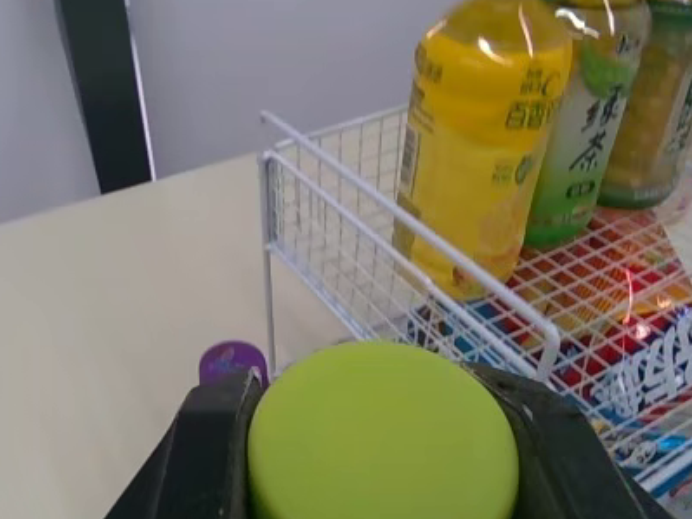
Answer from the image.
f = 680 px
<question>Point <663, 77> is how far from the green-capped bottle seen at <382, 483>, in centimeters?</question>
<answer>Roughly 32.4 cm.</answer>
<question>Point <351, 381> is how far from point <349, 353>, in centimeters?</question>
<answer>Roughly 0.5 cm.</answer>
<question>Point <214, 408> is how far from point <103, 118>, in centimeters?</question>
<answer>Roughly 76.5 cm.</answer>
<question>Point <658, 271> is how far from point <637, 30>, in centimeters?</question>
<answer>Roughly 14.7 cm.</answer>
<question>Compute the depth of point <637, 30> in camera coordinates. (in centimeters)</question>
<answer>Roughly 30.6 cm.</answer>
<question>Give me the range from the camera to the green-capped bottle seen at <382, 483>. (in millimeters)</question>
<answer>Roughly 71 mm.</answer>
